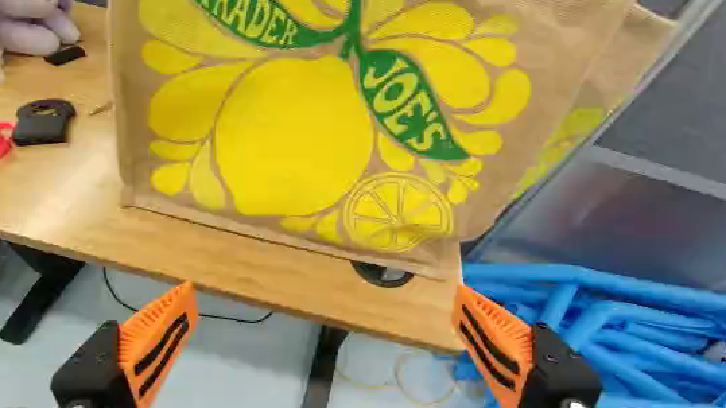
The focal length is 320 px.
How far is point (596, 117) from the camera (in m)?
0.281
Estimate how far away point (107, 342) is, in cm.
12.7
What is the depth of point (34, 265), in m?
0.904
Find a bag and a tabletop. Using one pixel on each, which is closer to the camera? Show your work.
Bag: pixel (298, 119), depth ≈ 34.6 cm
Tabletop: pixel (190, 251), depth ≈ 39.4 cm
Compare the depths: 34.6 < 39.4
Closer to the camera: bag
